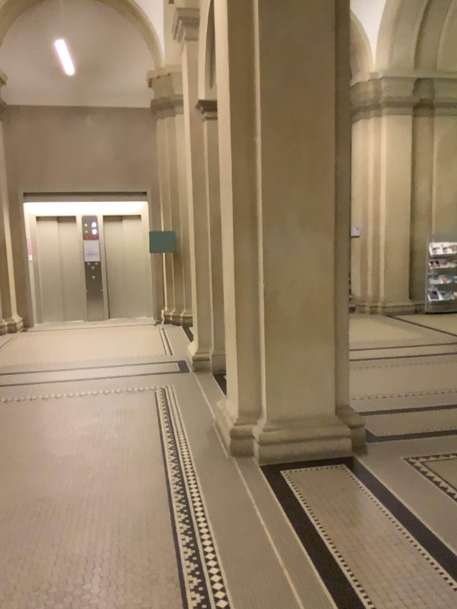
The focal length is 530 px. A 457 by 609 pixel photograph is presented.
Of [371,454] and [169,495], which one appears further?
[371,454]

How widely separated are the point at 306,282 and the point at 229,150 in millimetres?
1121

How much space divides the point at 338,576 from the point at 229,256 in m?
2.28

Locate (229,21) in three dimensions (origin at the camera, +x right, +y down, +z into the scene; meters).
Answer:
(0.01, -2.02, 3.80)

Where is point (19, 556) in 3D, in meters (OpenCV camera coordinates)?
(-1.09, 1.31, 2.78)

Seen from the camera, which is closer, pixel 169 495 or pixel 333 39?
pixel 169 495

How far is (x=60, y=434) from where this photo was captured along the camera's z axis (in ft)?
14.8

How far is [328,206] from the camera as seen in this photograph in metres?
3.83

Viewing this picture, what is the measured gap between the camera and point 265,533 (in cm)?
295

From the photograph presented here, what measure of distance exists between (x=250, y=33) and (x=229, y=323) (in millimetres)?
2075

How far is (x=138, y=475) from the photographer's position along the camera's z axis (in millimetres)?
3714

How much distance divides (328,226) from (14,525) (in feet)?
9.18

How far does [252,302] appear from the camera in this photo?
3937 mm

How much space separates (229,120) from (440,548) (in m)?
3.05

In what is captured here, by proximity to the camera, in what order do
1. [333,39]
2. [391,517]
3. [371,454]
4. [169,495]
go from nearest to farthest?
[391,517] < [169,495] < [333,39] < [371,454]

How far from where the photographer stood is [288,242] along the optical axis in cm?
381

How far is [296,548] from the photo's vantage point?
2792 millimetres

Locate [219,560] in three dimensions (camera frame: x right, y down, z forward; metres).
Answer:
(-0.04, 1.30, 2.70)

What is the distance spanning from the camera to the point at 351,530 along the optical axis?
294cm

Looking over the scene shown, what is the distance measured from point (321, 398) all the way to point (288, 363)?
400 millimetres

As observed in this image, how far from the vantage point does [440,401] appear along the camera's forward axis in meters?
4.82

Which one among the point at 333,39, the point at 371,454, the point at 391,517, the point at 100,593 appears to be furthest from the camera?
the point at 371,454
